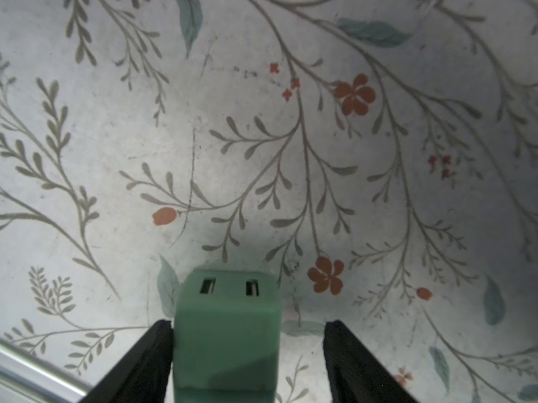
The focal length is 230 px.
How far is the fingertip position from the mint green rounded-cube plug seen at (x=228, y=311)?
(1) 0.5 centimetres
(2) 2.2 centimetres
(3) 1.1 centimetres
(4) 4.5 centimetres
(2)
